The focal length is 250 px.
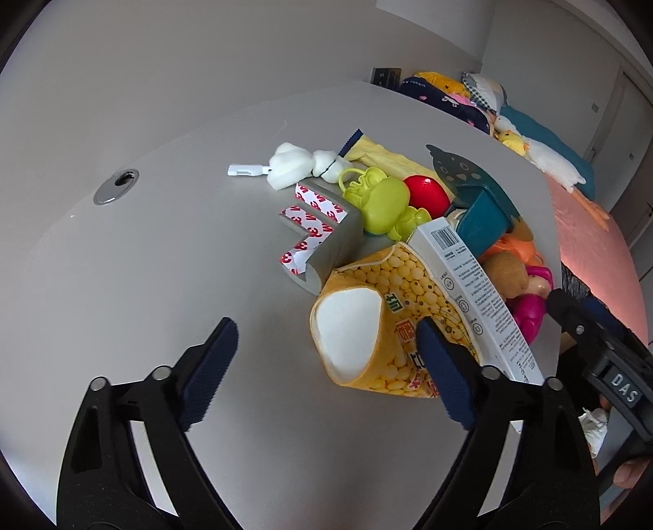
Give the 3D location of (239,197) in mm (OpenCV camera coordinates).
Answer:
(-77, -54, 203)

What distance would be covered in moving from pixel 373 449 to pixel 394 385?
4.4 cm

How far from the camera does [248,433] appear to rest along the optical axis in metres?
0.10

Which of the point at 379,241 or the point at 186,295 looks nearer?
the point at 186,295

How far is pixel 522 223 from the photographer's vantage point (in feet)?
0.47

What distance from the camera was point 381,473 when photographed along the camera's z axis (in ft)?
0.31

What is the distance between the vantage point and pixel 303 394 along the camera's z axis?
119 millimetres

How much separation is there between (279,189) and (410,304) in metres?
0.14

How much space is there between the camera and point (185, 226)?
17.7 cm

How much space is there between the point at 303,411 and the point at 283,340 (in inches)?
1.67

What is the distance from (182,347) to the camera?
12.3 cm

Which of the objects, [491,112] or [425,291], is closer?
[425,291]

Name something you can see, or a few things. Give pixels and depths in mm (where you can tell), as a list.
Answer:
- grey table [164,252]: 160 mm
- barcode [445,238]: 150 mm
- crushed yellow corn-print carton [395,316]

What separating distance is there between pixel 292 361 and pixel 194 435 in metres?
0.07

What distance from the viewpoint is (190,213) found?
0.611 feet

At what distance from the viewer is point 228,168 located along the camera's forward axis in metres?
0.23

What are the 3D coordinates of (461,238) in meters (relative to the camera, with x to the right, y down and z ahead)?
(0.093, -0.016, 0.161)

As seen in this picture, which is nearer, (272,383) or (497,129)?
(272,383)
